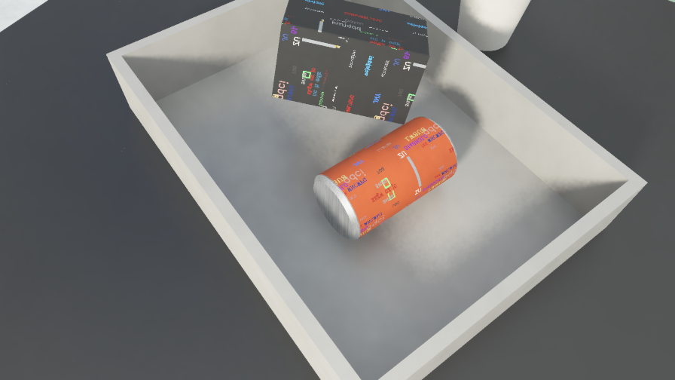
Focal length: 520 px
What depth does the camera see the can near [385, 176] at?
Approx. 438 mm.

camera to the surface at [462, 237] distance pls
Approx. 479 mm.

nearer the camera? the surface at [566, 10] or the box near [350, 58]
The box near [350, 58].

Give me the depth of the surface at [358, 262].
Approx. 463 mm.

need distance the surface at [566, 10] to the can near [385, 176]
Approx. 410 mm.

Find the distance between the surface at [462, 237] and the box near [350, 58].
Approx. 191 mm.

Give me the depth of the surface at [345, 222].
Approx. 443 mm.

